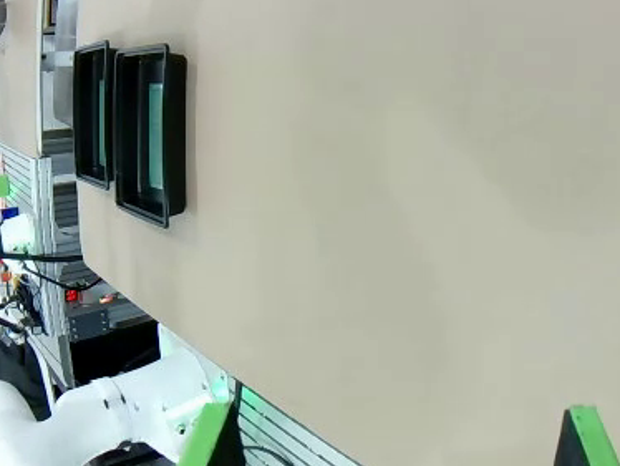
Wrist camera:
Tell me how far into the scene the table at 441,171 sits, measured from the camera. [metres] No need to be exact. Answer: 0.36 m
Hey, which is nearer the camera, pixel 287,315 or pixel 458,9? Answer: pixel 458,9
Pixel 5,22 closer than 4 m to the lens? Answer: yes
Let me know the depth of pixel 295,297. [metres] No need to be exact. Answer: 0.50 m
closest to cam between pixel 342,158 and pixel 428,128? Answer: pixel 428,128
